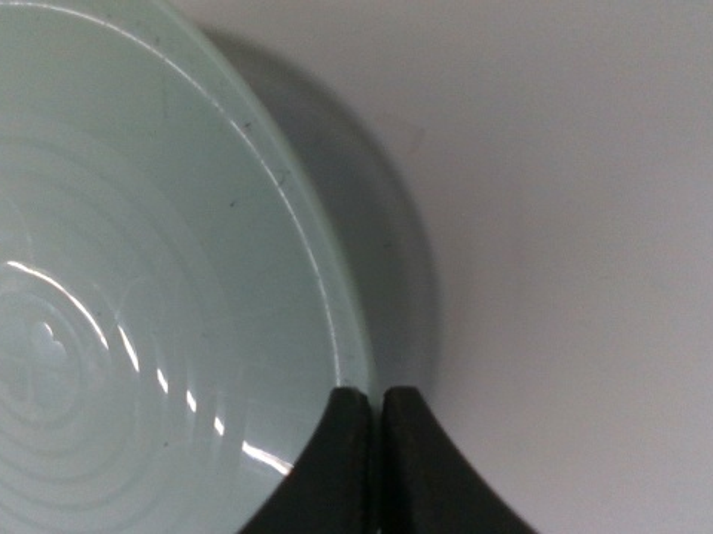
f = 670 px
[request] Camera distance of point (538,249)?
[reply] 8.2 inches.
[request] Camera distance of point (389,499)?
[reply] 4.0 inches.
[request] Camera distance of point (176,433)?
[reply] 6.3 inches.
[request] Camera distance of point (80,239)?
[reply] 6.3 inches.
[request] Camera distance of point (480,215)?
[reply] 8.2 inches.
